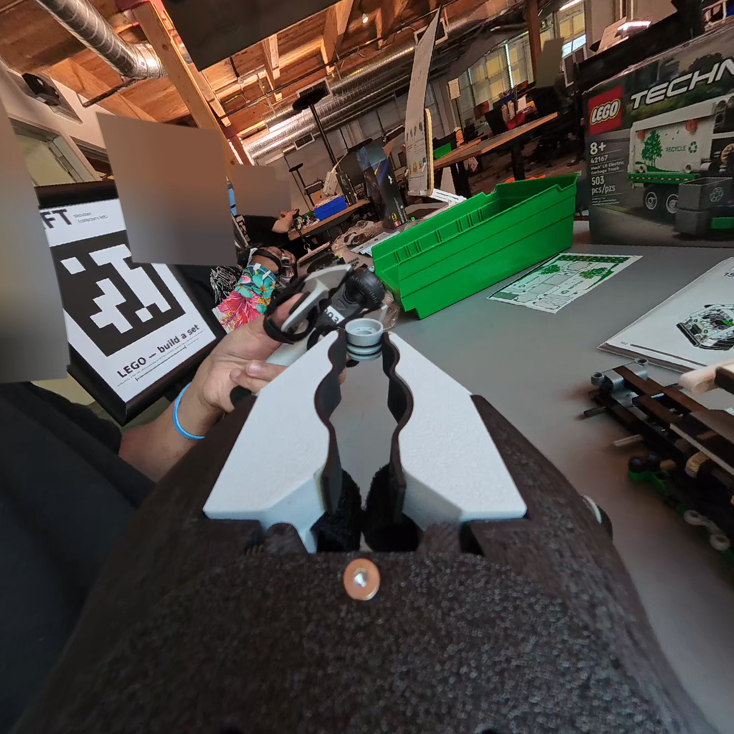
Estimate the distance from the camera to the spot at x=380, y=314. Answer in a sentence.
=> In this image, the depth of the spot at x=380, y=314 is roughly 22.4 cm.
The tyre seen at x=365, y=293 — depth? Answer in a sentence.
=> From the viewpoint of this photo, the tyre seen at x=365, y=293 is 21.7 cm away.
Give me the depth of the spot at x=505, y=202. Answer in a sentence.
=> The z-distance from the camera to the spot at x=505, y=202 is 60.2 cm.
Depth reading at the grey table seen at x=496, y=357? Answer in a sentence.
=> The depth of the grey table seen at x=496, y=357 is 34.2 cm.
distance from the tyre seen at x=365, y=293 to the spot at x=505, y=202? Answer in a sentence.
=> A straight line from the tyre seen at x=365, y=293 to the spot at x=505, y=202 would be 54.3 cm long.
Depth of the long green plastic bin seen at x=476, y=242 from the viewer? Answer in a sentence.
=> The long green plastic bin seen at x=476, y=242 is at a depth of 44.8 cm.
